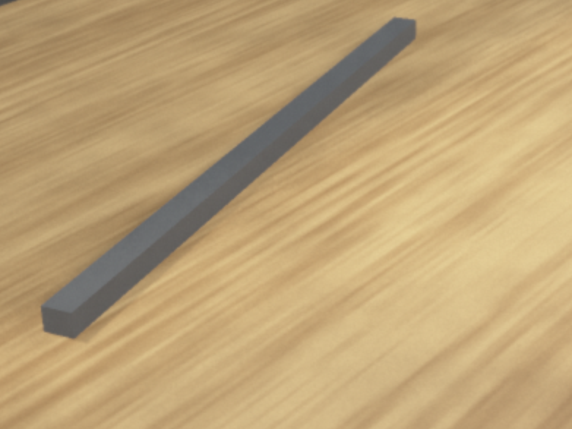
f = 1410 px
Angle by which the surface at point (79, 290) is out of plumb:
90 deg
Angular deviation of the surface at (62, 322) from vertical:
0 deg
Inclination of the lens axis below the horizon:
26 deg
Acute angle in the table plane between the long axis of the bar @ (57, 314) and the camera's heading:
25 deg
